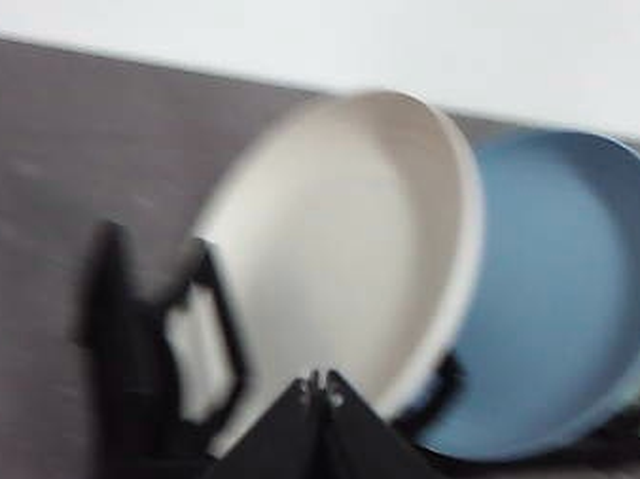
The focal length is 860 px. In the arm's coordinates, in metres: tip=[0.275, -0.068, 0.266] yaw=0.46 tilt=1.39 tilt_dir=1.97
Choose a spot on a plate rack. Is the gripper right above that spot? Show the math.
Plate rack: pixel (144, 377)
Spot straight below the gripper: below the image
Offset right in the image ≈ -0.021 m
Offset up in the image ≈ 0.187 m
Image right, in the arm's axes = (cos(yaw), sin(yaw)) = (cos(0.46), sin(0.46)) = (0.896, 0.444)
Image up, in the arm's axes = (-sin(yaw), cos(yaw)) = (-0.444, 0.896)
Move = offset right × image right + offset up × image up = -0.021 × (0.896, 0.444) + 0.187 × (-0.444, 0.896) = (-0.102, 0.158) m
New position = tip + move = (0.275, -0.068) + (-0.102, 0.158) = (0.173, 0.090) m
Length of the move = √((-0.102)² + 0.158²) = 0.188 m
Lined up (within 0.02 m)? 0.188 ≥ 0.02, so no
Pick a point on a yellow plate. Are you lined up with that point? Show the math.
Yellow plate: pixel (345, 252)
Spot straight below the gripper: below the image
Offset right in the image ≈ 0.061 m
Offset up in the image ≈ 0.281 m
Image right, in the arm's axes = (cos(yaw), sin(yaw)) = (cos(0.46), sin(0.46)) = (0.896, 0.444)
Image up, in the arm's axes = (-sin(yaw), cos(yaw)) = (-0.444, 0.896)
Move = offset right × image right + offset up × image up = 0.061 × (0.896, 0.444) + 0.281 × (-0.444, 0.896) = (-0.070, 0.279) m
New position = tip + move = (0.275, -0.068) + (-0.070, 0.279) = (0.205, 0.211) m
Length of the move = √((-0.070)² + 0.279²) = 0.288 m
Lined up (within 0.02 m)? 0.288 ≥ 0.02, so no
